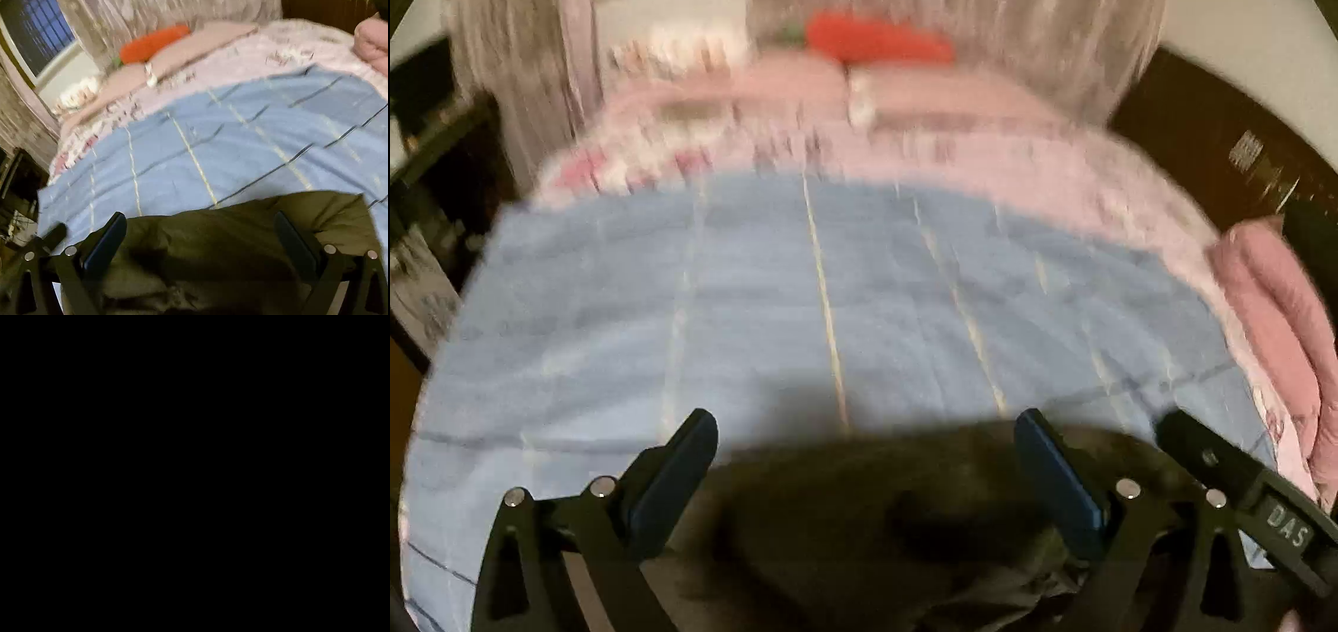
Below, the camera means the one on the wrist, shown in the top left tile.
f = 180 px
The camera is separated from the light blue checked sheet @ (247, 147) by 14.3in.
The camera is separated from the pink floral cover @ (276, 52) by 23.8in.
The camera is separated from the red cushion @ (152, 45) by 37.1in.
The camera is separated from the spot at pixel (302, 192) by 9.1in.
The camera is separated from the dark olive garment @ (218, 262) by 8.1in.
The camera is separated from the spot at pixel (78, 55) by 36.6in.
